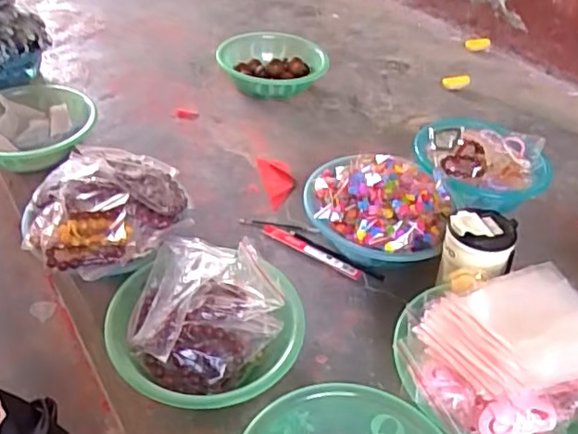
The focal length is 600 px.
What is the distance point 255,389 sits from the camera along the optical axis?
0.671m

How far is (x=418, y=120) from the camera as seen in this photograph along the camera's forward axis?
128.0 cm

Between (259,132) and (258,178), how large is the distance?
15.7 cm

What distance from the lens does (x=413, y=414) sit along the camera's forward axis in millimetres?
661

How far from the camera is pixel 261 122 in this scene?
4.042 feet

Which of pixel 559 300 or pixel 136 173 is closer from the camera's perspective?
pixel 559 300

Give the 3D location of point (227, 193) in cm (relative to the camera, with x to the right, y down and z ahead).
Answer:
(-10.7, -4.1, 103.3)

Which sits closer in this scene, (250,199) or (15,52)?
(250,199)

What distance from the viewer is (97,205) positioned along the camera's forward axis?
82.6 centimetres

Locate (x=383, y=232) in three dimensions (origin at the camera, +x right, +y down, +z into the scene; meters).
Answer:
(0.136, 0.022, 0.860)

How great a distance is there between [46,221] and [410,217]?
51.9cm

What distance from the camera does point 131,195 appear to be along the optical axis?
83.5cm

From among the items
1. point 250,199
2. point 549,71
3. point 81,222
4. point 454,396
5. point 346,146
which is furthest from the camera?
point 549,71

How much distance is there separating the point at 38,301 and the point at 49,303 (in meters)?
0.021

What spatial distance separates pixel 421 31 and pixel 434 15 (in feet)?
0.201

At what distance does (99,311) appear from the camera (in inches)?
32.71

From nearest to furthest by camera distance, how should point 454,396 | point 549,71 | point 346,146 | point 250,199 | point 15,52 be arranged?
point 454,396 < point 250,199 < point 346,146 < point 15,52 < point 549,71

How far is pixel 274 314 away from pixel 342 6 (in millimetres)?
1409

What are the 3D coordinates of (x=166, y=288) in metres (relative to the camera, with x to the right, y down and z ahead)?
(-0.158, 0.093, 0.763)

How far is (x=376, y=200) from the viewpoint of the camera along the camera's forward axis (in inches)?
34.70

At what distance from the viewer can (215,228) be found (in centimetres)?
99.6

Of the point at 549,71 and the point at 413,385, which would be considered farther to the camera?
the point at 549,71

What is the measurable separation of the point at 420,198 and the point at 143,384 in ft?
1.542
